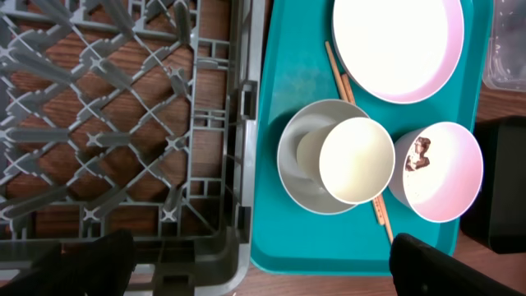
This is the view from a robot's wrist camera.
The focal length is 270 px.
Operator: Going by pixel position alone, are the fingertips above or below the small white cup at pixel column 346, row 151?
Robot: Below.
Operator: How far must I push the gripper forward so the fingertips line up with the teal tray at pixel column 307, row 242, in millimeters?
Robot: 171 mm.
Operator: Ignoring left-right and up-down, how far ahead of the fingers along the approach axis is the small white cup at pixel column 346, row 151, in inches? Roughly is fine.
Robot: 5 in.
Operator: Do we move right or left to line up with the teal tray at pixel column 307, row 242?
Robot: Right.
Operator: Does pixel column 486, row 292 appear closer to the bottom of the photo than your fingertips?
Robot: Yes.
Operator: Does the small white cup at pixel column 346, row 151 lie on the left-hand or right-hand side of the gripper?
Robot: Right.
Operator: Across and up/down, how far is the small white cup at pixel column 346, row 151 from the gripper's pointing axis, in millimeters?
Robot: 73 mm to the right, then 33 mm down.
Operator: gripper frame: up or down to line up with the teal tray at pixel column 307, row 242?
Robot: Down.
